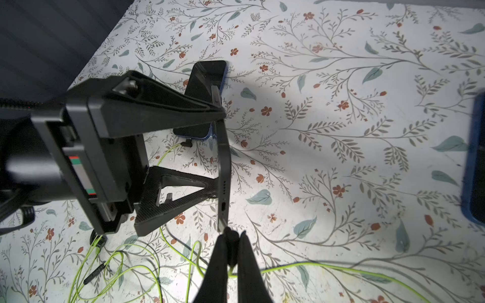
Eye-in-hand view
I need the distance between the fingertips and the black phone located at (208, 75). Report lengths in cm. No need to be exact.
About 28 cm
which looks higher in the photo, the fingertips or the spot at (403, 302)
The fingertips
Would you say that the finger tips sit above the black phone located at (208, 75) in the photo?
No
